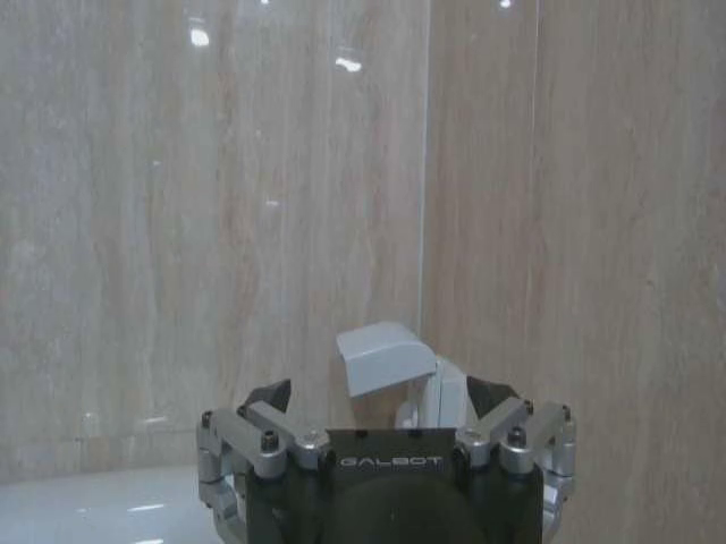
Prompt: is the spot at (x=681, y=246) nearer to camera compared to the spot at (x=301, y=197)
Response: yes

Prompt: How far does the camera sit from the spot at (x=302, y=252)? In m, please. Roughly is fine.
Response: 0.48 meters

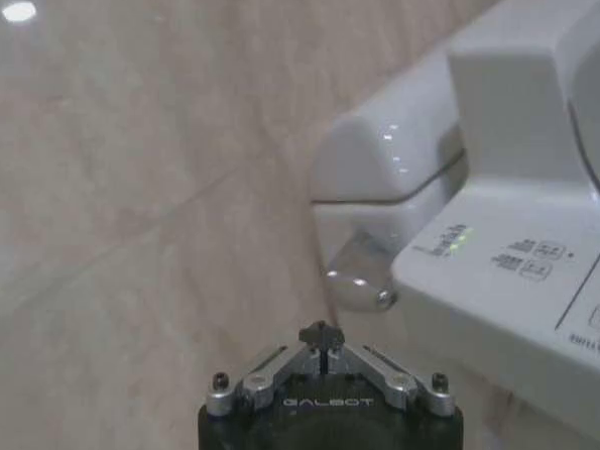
Prompt: is the spot at (x=282, y=14) nearer to camera compared to the spot at (x=5, y=271)
Response: no

Prompt: How far does the camera sit from the spot at (x=435, y=413)? In m, please. Roughly is fine.
Response: 0.12 meters

